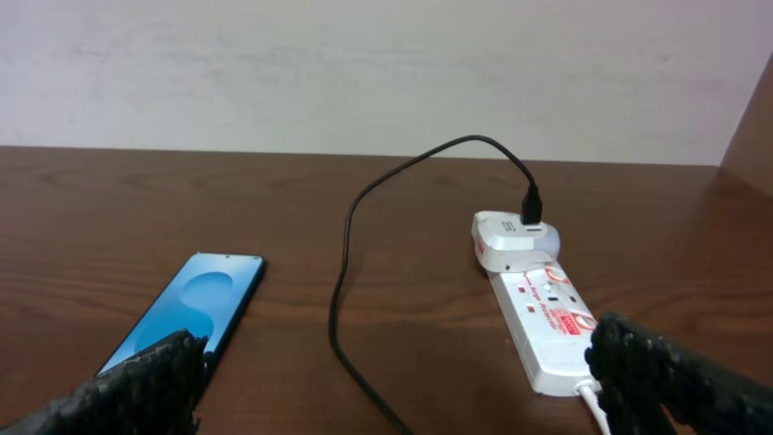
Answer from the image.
How far should I advance the hand so its fingertips are level with the phone at column 199, row 306? No need to be exact. Answer: Around 18 centimeters to go.
Figure out whether the phone at column 199, row 306 lies left or right of the hand. Answer: Left, judging by the image.
